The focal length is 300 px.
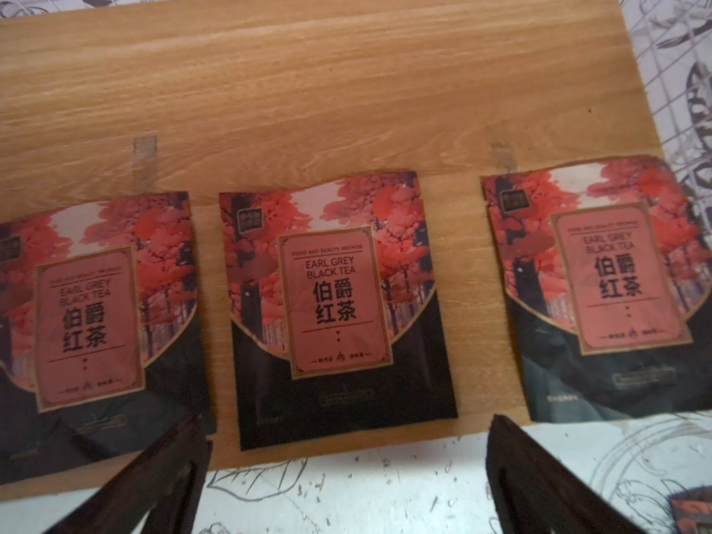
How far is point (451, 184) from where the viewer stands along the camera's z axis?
0.122 metres

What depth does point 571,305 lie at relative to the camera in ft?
0.360

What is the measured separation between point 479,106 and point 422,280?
0.249 feet

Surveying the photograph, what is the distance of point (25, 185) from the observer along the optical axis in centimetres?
11.6

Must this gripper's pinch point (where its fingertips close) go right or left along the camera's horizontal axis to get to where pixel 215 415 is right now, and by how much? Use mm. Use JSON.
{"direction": "left", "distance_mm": 48}

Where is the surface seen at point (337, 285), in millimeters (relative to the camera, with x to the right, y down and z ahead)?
(-7, 6, 110)

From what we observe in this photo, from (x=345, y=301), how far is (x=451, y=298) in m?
0.040

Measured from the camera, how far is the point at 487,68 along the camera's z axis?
13.1 centimetres

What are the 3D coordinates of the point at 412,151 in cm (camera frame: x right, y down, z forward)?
(2.3, -4.5, 12.3)

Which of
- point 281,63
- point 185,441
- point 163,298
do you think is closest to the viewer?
point 185,441

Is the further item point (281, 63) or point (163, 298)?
point (281, 63)

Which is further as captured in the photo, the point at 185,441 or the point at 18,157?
the point at 18,157

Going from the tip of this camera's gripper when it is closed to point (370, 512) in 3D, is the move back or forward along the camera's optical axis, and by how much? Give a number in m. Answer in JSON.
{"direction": "forward", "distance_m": 0.020}

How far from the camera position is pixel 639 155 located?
0.125 meters

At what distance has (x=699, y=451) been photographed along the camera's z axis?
0.404ft

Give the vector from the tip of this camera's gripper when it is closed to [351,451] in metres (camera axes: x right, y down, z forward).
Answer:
(0.000, 0.019, 0.022)

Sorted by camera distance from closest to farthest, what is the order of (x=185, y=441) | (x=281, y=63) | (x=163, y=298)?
(x=185, y=441), (x=163, y=298), (x=281, y=63)

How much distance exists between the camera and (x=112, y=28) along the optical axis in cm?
13.0

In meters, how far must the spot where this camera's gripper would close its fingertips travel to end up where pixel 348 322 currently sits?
0.033

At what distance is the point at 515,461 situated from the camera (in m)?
0.081

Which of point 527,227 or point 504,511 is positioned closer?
point 504,511

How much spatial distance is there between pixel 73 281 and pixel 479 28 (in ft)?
0.631

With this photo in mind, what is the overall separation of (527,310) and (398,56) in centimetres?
11.2

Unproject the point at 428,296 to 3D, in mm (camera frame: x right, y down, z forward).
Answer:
(27, 10, 112)

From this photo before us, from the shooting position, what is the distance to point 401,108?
127mm

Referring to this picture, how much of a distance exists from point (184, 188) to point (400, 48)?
0.108 meters
